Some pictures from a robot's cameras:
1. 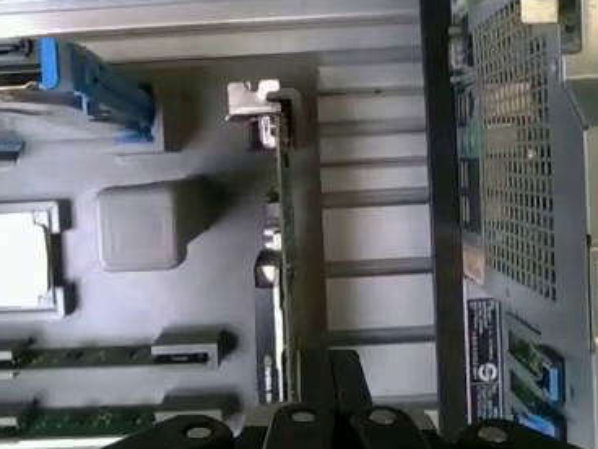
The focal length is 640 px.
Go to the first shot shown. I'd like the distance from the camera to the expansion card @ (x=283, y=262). 28.3 cm
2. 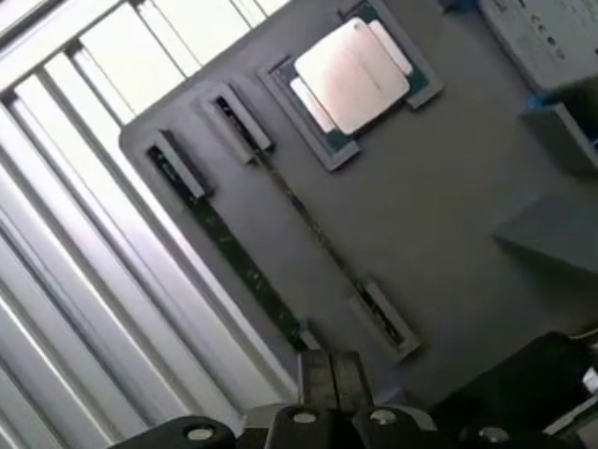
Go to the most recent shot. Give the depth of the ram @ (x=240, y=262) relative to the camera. 29.0 cm
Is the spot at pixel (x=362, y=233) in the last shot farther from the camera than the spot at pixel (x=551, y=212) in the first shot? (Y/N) Y
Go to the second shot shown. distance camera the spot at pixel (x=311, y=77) 28.2 cm
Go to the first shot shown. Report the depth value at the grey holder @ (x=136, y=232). 21.8 cm
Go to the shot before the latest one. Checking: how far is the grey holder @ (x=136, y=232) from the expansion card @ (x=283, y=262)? 8.3 cm
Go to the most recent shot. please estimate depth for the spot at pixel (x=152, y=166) 27.2 cm
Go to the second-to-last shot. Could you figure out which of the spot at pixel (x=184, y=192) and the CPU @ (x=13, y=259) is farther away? The CPU @ (x=13, y=259)
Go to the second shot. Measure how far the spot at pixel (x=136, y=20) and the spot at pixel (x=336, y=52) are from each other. 9.9 cm
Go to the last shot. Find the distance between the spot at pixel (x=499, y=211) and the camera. 30.4 cm
